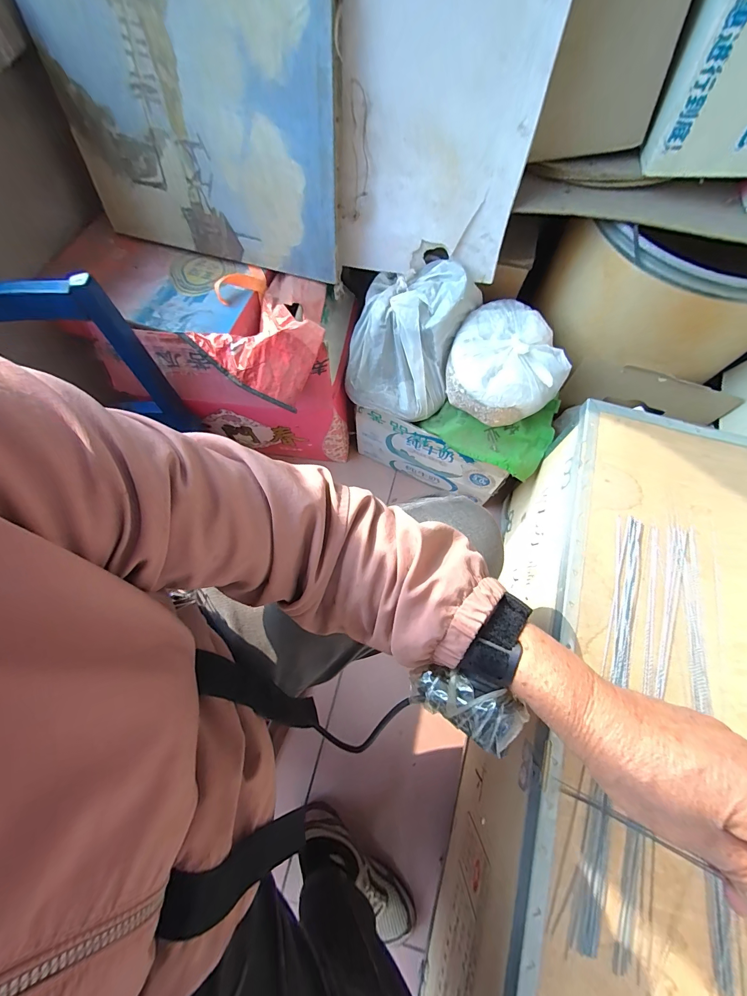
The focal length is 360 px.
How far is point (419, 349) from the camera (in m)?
0.554
